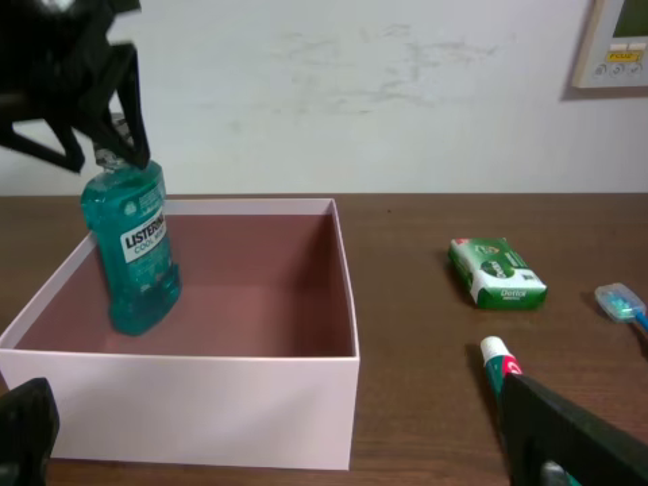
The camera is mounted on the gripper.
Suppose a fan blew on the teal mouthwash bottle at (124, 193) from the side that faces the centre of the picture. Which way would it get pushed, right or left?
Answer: Left
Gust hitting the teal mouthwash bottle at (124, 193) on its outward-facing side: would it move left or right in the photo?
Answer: Right
